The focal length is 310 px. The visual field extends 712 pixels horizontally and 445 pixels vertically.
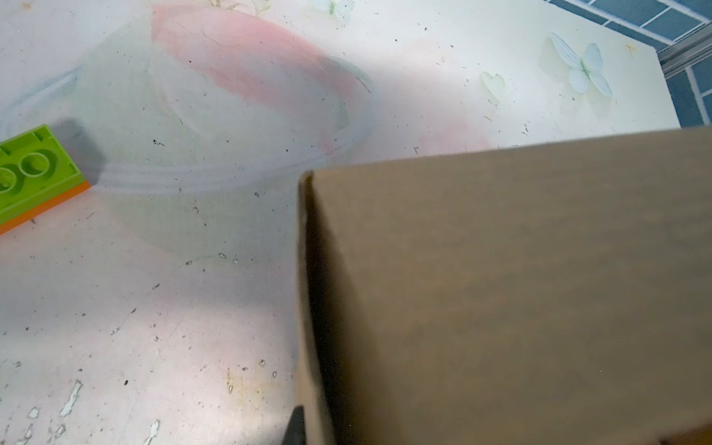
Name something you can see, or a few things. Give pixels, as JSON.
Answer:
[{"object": "cardboard", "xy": [535, 295]}]

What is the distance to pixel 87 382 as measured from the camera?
0.152 meters

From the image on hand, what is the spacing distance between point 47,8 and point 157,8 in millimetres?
67

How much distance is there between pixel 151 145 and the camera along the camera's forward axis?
7.87 inches

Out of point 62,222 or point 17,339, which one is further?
point 62,222

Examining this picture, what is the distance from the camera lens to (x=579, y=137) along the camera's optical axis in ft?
1.433

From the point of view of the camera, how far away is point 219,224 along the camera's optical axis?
206 millimetres

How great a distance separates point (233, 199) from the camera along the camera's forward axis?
21.5 cm

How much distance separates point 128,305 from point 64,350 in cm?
3.6

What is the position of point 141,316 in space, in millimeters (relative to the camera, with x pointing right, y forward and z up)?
(-129, 171, -52)

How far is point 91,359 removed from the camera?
155mm

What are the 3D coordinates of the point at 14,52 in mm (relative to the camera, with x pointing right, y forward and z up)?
(-215, 177, 101)

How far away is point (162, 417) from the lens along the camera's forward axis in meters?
0.163

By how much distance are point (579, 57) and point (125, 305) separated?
59.9cm

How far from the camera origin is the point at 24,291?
0.149 metres

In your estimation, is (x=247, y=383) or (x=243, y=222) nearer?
(x=247, y=383)

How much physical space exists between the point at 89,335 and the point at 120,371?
26 millimetres

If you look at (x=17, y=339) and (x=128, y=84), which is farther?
(x=128, y=84)
